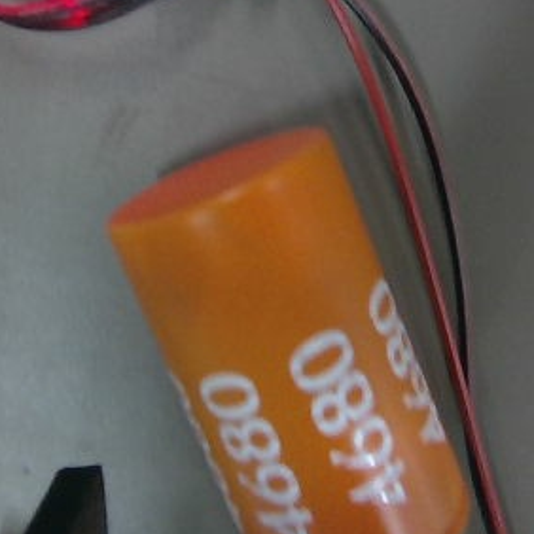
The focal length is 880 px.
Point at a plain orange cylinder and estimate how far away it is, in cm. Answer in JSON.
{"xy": [249, 258], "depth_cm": 14.7}
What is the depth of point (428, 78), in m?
0.186
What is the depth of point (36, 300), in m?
0.198
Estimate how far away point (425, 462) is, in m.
0.161
